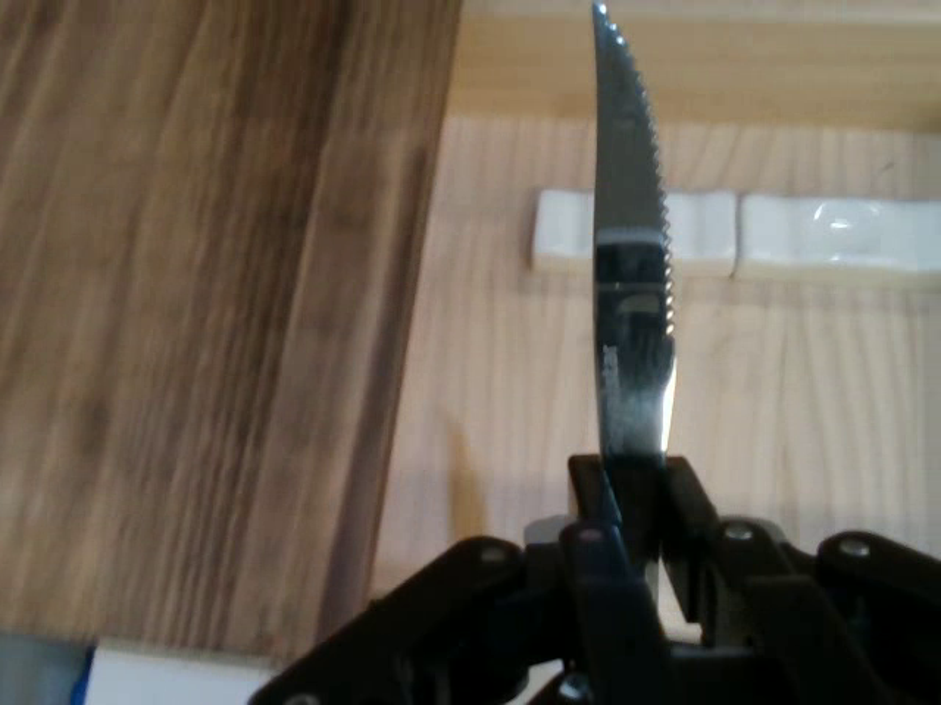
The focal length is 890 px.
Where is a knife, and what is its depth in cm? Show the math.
Position in the image: (635, 360)
Edge pixels: (595, 286), (671, 284)
Apparent size = sqrt((671 - 595)^2 + (286 - 284)^2) = 76 px
Actual size ≈ 1.4 cm
Depth = focal length * actual size / apparent size = 890 * 1.4 / 76 = 16.4 cm
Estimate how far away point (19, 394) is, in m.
0.38
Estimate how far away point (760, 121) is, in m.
0.50
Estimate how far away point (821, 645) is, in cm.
10.0
